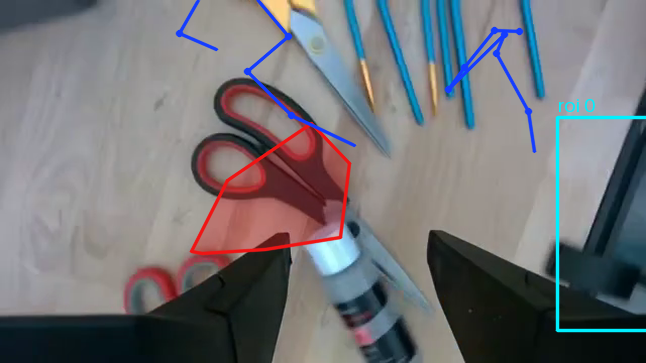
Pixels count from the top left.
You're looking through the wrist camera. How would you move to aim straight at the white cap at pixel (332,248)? left: 7 mm, down: 41 mm
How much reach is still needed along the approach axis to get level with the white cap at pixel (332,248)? 63 mm
